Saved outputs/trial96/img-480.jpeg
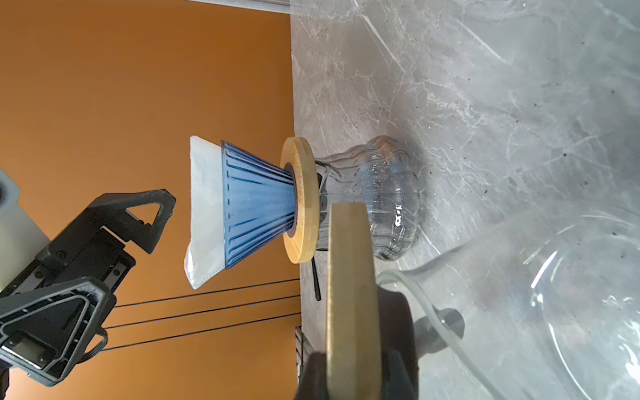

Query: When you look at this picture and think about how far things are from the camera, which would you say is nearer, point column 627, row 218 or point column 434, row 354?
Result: point column 627, row 218
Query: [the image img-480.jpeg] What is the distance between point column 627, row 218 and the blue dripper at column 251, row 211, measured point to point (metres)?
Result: approx. 0.22 meters
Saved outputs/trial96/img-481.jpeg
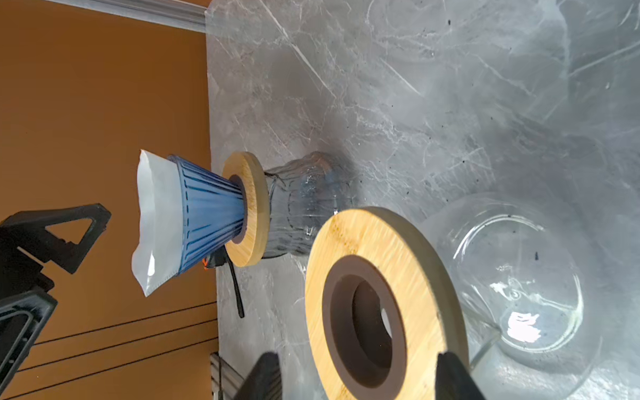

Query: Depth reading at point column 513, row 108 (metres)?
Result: approx. 0.21 meters
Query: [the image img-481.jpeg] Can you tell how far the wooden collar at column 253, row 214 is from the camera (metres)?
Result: approx. 0.31 meters
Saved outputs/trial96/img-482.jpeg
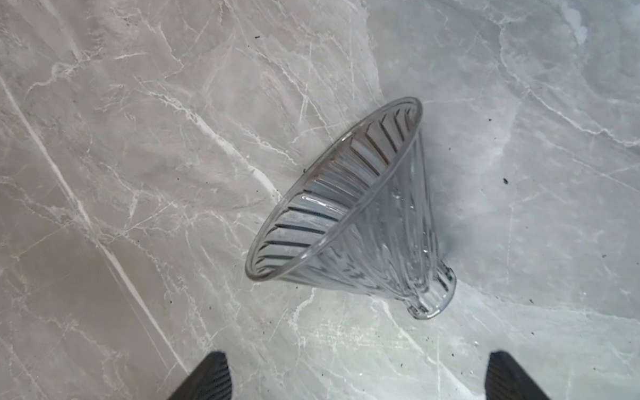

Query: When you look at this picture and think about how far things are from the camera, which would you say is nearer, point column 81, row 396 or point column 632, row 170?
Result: point column 632, row 170
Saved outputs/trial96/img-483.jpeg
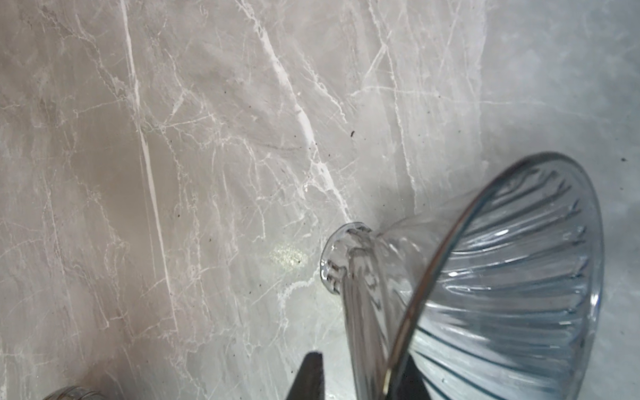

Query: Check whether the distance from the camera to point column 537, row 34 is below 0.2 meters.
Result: yep
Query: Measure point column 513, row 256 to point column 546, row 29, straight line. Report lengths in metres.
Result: approx. 0.09 meters
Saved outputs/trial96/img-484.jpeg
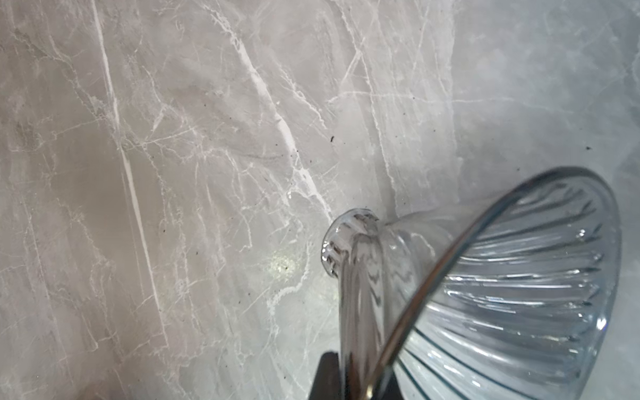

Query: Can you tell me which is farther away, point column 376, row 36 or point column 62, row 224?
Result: point column 62, row 224
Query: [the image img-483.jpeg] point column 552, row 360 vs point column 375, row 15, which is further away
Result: point column 375, row 15
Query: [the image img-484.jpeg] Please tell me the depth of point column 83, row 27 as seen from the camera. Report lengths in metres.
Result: approx. 0.31 meters
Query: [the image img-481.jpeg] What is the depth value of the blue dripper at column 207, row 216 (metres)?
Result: approx. 0.30 meters
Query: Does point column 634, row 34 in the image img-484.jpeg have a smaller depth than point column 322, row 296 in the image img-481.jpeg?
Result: yep
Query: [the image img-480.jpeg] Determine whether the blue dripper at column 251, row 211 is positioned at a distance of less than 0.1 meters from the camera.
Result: nope
